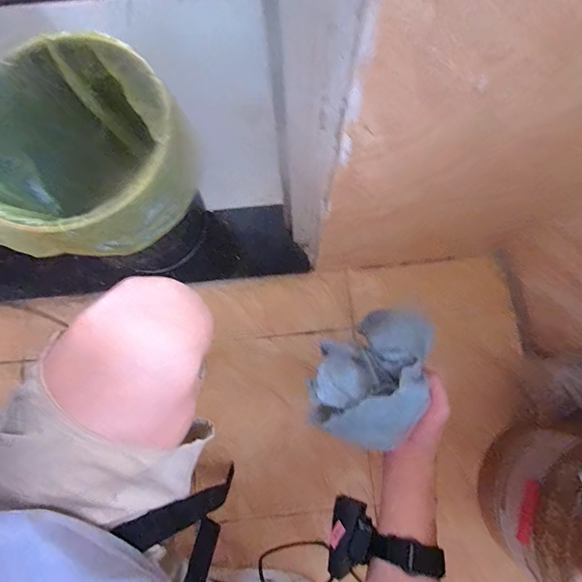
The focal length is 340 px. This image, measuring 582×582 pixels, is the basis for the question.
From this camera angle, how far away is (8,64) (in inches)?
16.22

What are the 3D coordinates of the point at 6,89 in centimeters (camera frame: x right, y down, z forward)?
(-34.4, -24.2, 42.1)

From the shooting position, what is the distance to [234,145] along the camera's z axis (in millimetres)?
1073

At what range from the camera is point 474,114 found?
0.240 meters

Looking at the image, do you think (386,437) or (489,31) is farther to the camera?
(386,437)

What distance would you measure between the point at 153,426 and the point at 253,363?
1.181 feet

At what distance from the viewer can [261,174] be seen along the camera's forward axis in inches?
43.01

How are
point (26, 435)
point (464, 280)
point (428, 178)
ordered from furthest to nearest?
point (464, 280) > point (428, 178) > point (26, 435)

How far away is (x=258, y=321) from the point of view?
2.034 feet

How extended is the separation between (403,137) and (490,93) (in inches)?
2.31

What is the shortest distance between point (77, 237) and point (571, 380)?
2.312 ft

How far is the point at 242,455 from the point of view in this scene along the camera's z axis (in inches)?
22.81

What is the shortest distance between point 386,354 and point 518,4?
0.897 feet

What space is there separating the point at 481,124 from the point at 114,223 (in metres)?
0.374

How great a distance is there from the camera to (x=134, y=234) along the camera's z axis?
0.436 meters

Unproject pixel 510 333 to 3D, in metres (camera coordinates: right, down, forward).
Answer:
(0.384, 0.074, 0.590)

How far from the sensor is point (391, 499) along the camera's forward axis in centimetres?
35.4

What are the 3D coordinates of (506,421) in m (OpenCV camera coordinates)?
(0.359, 0.218, 0.559)

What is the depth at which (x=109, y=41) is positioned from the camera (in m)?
0.415

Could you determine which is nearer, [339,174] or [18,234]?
[339,174]

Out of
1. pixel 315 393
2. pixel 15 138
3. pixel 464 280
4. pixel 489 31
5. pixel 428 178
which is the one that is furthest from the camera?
pixel 464 280

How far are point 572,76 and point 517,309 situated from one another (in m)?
0.464

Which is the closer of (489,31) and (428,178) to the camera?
(489,31)
